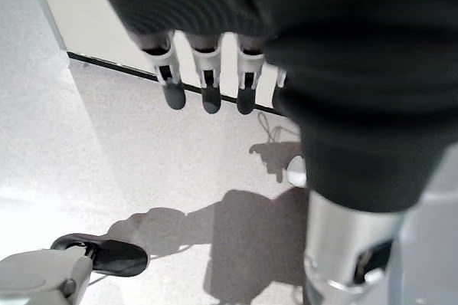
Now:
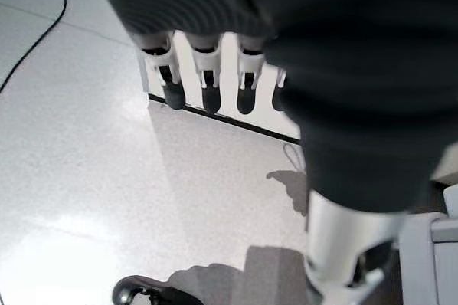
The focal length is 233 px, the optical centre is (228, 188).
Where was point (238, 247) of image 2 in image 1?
[176, 199]
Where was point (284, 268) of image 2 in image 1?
[218, 214]
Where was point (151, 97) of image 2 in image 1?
[71, 56]
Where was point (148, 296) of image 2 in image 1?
[84, 247]
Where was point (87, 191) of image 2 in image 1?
[11, 158]
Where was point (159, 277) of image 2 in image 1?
[97, 232]
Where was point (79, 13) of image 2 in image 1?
out of view
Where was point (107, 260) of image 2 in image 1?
[43, 222]
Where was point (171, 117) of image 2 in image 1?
[97, 77]
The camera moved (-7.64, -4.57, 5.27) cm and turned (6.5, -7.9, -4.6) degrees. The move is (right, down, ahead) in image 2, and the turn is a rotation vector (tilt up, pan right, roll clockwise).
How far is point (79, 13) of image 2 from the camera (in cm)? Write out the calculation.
Same point in image 1: out of view, so can't triangulate
Estimated depth: about 67.5 cm
